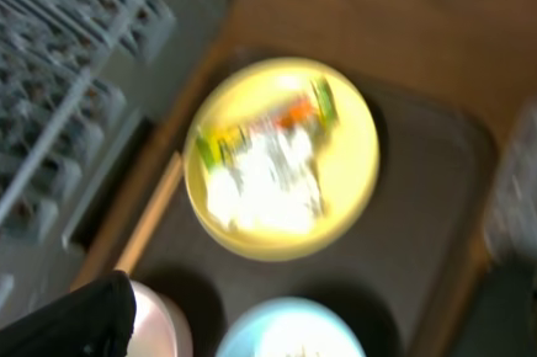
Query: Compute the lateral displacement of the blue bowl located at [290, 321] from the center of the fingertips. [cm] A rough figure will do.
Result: For the blue bowl located at [290, 321]: 3 centimeters to the left.
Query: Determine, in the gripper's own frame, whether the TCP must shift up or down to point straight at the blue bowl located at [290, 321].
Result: In the gripper's frame, the vertical direction toward the blue bowl located at [290, 321] is down.
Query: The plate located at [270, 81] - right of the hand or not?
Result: No
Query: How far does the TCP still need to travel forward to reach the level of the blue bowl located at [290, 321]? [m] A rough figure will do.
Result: Estimated 0.17 meters.
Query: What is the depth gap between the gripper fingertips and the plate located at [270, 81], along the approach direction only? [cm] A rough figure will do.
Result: Looks like 32 centimeters.
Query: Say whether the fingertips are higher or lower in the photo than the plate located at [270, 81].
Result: In the photo, the fingertips appear lower than the plate located at [270, 81].
